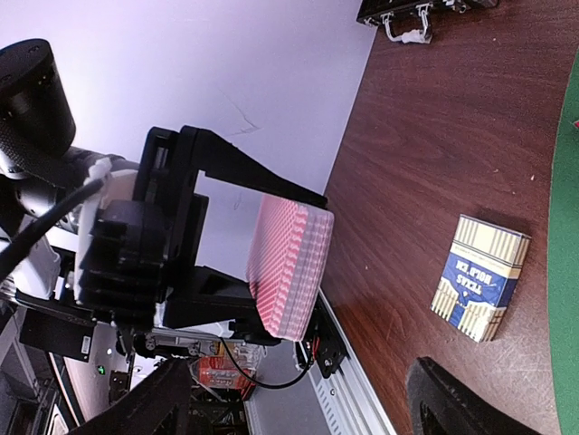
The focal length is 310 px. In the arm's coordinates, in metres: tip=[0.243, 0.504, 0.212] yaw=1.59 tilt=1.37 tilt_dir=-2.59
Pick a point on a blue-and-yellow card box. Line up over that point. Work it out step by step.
Blue-and-yellow card box: pixel (479, 278)
Spot straight below the gripper: (552, 344)
Gap right in the image ≈ -0.037 m
Gap up in the image ≈ 0.068 m
Image right, in the arm's axes = (cos(yaw), sin(yaw)) = (cos(1.59), sin(1.59)) = (-0.019, 1.000)
Image up, in the arm's axes = (-sin(yaw), cos(yaw)) = (-1.000, -0.019)
Move = gap right × image right + gap up × image up = -0.037 × (-0.019, 1.000) + 0.068 × (-1.000, -0.019) = (-0.067, -0.038) m
Target = tip + move = (0.243, 0.504) + (-0.067, -0.038) = (0.176, 0.466) m
Distance to move = √((-0.067)² + (-0.038)²) = 0.077 m
Lined up before moving (within 0.02 m)? 0.077 ≥ 0.02, so no
